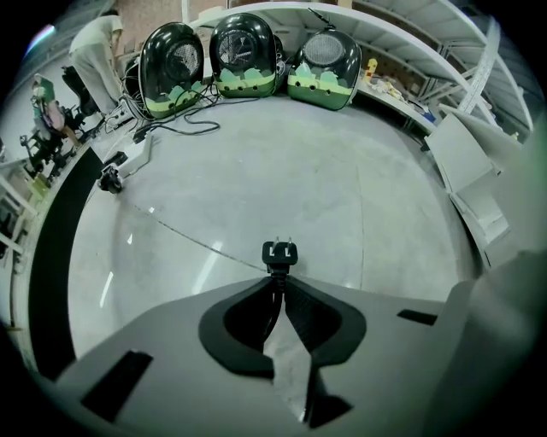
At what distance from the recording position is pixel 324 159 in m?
0.27

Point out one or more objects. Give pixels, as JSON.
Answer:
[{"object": "person", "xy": [94, 51]}]

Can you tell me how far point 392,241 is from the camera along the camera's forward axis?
178 mm

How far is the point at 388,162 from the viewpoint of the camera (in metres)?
0.31

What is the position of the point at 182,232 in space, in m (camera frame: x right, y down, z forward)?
(-0.128, 0.021, 0.156)

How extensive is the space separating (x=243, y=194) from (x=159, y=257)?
15.0cm

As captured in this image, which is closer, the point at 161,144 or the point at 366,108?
the point at 161,144

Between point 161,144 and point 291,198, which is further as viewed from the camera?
point 161,144

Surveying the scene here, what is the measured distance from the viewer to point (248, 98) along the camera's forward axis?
1.650ft

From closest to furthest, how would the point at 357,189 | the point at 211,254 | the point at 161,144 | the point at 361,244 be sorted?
the point at 211,254, the point at 361,244, the point at 357,189, the point at 161,144

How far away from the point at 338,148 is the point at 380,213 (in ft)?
0.66

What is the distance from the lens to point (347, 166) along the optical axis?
0.27 metres

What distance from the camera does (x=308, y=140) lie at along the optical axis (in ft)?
1.00

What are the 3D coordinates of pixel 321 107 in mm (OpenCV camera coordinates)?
(228, -544, 516)

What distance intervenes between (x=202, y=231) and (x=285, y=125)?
0.36 metres

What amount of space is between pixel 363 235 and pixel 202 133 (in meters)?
0.44

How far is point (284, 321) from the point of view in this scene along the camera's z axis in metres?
0.12

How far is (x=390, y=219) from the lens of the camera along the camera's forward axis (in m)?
0.20
